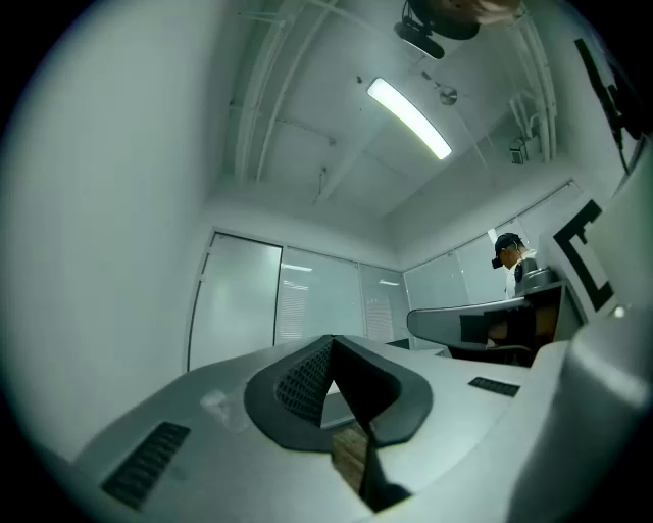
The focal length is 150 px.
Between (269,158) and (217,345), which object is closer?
(217,345)

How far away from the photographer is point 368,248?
2962 millimetres

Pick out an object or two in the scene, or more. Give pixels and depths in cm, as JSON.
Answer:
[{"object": "frosted panel", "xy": [236, 301], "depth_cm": 155.6}]

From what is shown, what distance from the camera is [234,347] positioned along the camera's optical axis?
4.451 ft

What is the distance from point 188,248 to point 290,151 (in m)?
1.977

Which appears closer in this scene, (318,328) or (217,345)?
(217,345)

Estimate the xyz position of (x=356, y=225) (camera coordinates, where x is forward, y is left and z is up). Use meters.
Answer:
(3.053, -0.556, 0.713)

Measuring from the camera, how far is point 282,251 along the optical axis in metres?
2.062

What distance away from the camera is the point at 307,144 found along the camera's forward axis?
6.564ft

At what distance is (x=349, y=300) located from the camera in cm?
228.2

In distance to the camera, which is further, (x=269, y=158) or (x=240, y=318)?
(x=269, y=158)

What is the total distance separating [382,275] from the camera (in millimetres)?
2854

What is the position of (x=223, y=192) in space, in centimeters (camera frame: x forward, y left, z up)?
(191.7, 155.3, 100.4)

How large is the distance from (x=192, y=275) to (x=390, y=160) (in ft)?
10.988

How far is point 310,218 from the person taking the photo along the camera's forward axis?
2.539 meters

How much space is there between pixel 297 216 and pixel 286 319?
157.3 centimetres

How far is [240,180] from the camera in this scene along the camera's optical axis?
6.759 feet

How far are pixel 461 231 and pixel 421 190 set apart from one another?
1.306 metres
